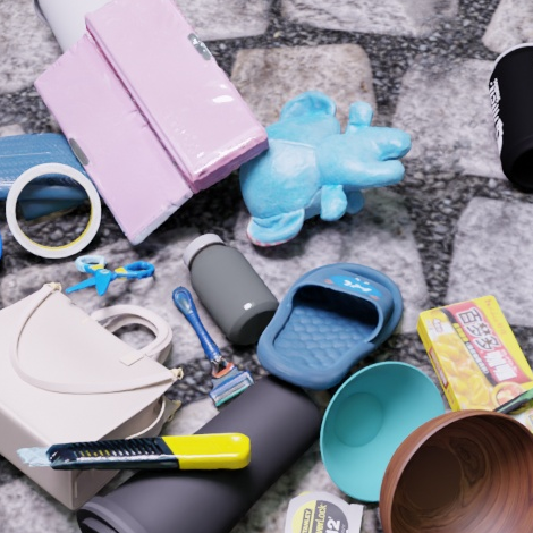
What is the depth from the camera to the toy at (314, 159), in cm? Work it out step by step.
Edges: (239, 170), (404, 170)
Physical size across the line of sight ≈ 16.6 cm
Size in pixels = 404 - 239 = 165 px
Focal length ≈ 1040 px
Depth = focal length × physical size / size in pixels = 1040 × 16.6 / 165 = 104.6 cm
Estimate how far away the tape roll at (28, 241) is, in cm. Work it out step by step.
Edges: (4, 210), (101, 210)
Physical size across the line of sight ≈ 9.7 cm
Size in pixels = 101 - 4 = 97 px
Depth = focal length × physical size / size in pixels = 1040 × 9.7 / 97 = 104.0 cm
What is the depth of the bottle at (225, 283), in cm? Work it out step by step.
Edges: (193, 240), (262, 332)
Physical size across the line of sight ≈ 11.0 cm
Size in pixels = √((262 - 193)² + (332 - 240)²) = 115 px
Depth = focal length × physical size / size in pixels = 1040 × 11.0 / 115 = 99.5 cm
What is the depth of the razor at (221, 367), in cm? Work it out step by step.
Edges: (172, 293), (239, 395)
Physical size across the line of sight ≈ 11.6 cm
Size in pixels = √((239 - 172)² + (395 - 293)²) = 122 px
Depth = focal length × physical size / size in pixels = 1040 × 11.6 / 122 = 98.9 cm
